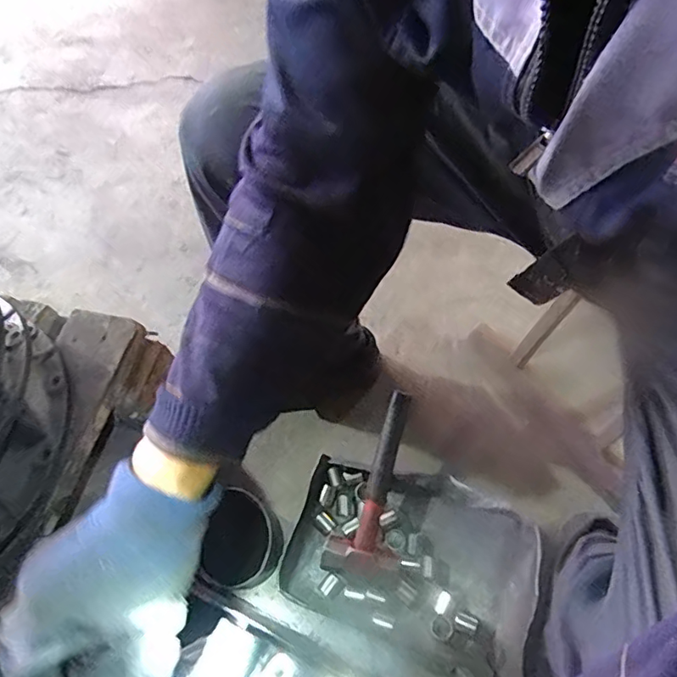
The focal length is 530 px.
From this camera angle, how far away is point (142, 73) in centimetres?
123.2

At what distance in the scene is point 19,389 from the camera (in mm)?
603

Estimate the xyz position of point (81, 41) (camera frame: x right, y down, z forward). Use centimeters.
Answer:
(-62.6, -72.0, 130.2)

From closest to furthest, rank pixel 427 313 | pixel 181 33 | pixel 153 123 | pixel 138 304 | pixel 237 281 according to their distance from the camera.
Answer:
pixel 237 281 < pixel 427 313 < pixel 138 304 < pixel 153 123 < pixel 181 33

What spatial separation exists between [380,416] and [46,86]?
1.12 metres

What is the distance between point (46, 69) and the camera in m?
1.28

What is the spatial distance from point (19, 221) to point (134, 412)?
62.0 cm

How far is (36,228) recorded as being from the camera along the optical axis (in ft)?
3.56

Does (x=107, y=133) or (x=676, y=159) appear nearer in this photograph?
(x=676, y=159)

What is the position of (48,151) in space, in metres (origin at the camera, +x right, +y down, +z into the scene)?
(-0.634, -0.408, 1.168)

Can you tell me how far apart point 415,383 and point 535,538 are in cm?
28.3

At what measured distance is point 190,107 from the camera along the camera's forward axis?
17.42 inches

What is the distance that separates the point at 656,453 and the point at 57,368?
0.68m

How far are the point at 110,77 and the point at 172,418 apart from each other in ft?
3.94

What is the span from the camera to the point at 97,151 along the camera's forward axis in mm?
1154

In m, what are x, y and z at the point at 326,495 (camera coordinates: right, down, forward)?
(-0.017, 0.220, 0.748)

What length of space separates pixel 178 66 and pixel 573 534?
1228mm

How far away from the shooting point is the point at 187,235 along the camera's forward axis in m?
1.02

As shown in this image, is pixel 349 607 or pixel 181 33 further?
pixel 181 33

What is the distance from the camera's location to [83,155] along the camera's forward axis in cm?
115.1

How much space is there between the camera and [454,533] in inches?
27.94

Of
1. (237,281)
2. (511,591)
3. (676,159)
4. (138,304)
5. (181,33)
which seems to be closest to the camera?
(676,159)

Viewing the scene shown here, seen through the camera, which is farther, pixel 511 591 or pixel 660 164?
pixel 511 591
